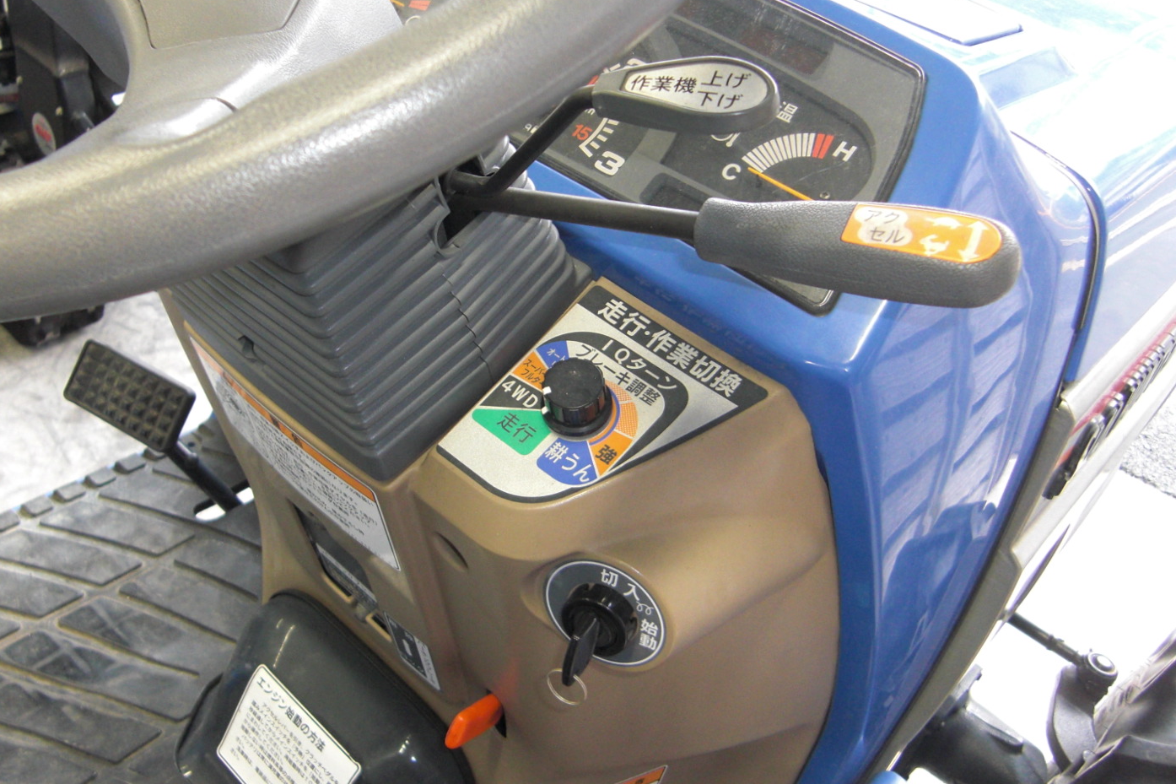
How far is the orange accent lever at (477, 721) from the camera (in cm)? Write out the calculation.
Endpoints: (444, 740), (501, 703)
True span ~ 3.8 cm
Span in the image = sqrt((501 - 444)**2 + (740 - 703)**2) = 68 px
Focal length ~ 1090 px
Depth = focal length * true span / span in the image = 1090 * 3.8 / 68 = 60.9 cm
